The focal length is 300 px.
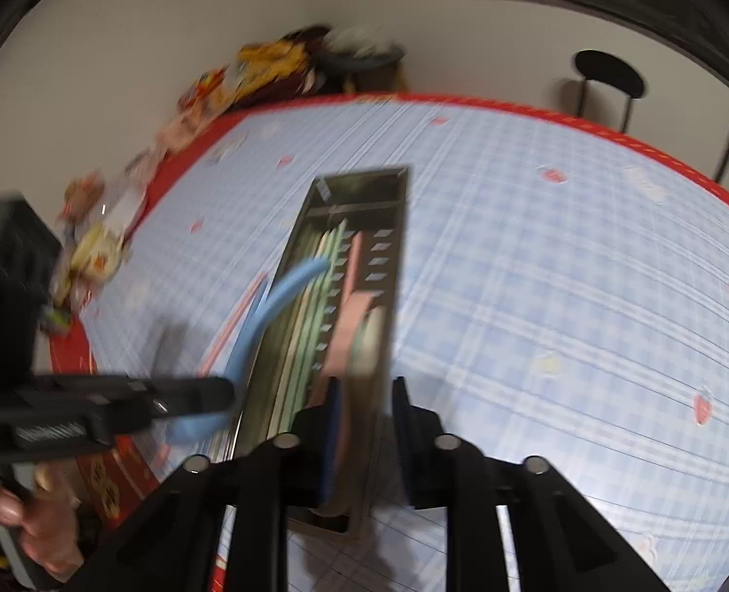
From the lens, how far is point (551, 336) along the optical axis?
181 millimetres

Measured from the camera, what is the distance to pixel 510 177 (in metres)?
0.269

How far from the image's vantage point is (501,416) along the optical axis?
6.52 inches

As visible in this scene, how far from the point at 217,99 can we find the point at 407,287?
880 millimetres

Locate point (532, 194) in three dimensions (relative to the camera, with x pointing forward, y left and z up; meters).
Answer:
(0.250, -0.166, 0.102)

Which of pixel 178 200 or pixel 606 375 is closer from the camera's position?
pixel 606 375

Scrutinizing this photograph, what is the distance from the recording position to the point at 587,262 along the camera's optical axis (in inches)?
7.82

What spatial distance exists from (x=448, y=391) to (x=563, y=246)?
0.159 m

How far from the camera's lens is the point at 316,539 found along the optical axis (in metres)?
0.151

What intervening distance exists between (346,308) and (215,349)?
0.136 meters

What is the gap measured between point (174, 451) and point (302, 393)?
0.496 feet

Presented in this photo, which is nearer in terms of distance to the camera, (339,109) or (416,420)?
(416,420)

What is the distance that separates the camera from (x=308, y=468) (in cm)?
7.5

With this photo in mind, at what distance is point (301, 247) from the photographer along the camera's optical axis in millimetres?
247

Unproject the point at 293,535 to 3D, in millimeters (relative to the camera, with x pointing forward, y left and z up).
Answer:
(155, 50, -166)

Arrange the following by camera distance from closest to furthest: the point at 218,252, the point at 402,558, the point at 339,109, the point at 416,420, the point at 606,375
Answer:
the point at 416,420 < the point at 402,558 < the point at 606,375 < the point at 218,252 < the point at 339,109

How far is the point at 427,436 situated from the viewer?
0.269 feet

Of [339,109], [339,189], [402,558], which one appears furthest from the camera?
[339,109]

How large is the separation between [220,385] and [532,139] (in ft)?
1.328

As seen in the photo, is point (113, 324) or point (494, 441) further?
point (113, 324)

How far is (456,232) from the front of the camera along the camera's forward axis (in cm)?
25.0

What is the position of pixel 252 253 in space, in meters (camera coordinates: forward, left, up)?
(0.310, 0.123, 0.047)

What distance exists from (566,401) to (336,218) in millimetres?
259
